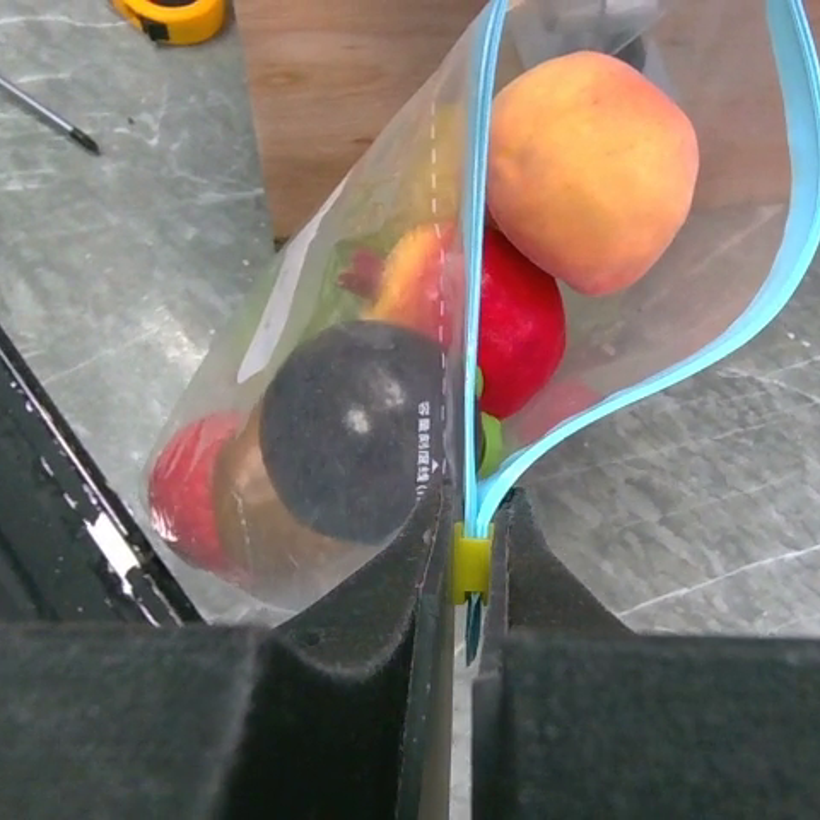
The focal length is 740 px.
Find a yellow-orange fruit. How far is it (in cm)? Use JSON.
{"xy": [593, 135], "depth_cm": 20.0}
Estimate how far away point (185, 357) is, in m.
0.379
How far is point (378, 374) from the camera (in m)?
0.178
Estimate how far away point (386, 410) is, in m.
0.175
